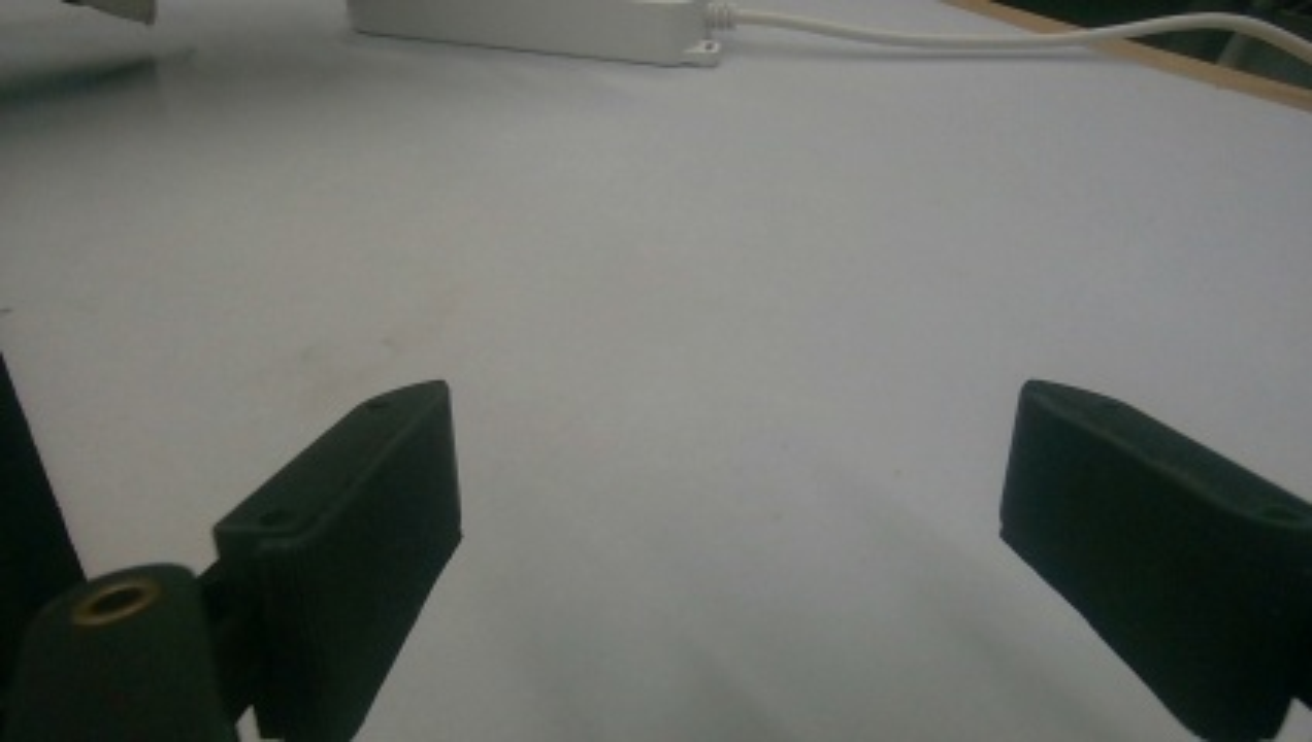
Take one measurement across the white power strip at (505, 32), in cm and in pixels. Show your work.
Actual size ≈ 19.5 cm
Opposite edges: (363, 32), (707, 32)
Apparent size = 707 - 363 = 344 px
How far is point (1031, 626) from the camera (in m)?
0.146
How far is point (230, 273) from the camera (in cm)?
22.5
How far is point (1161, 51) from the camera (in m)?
0.394
